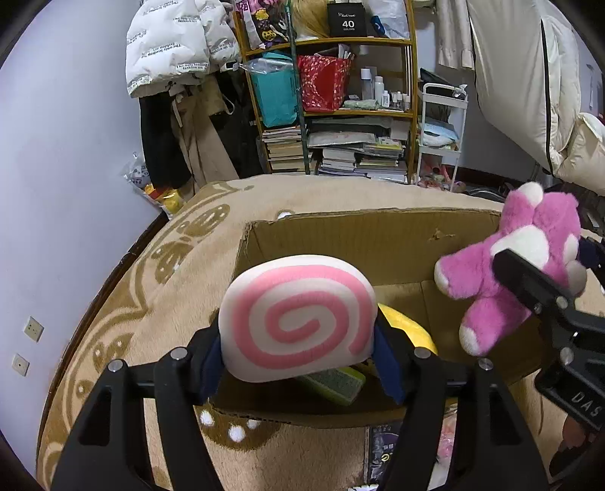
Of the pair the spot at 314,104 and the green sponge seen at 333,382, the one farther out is the spot at 314,104.
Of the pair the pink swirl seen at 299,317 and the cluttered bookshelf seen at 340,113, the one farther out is the cluttered bookshelf.
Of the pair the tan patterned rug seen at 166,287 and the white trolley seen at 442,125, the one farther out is the white trolley.
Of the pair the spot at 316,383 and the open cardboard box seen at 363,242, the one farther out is the open cardboard box seen at 363,242.
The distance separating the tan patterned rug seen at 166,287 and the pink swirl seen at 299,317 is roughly 11 inches.
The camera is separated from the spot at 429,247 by 8 inches.
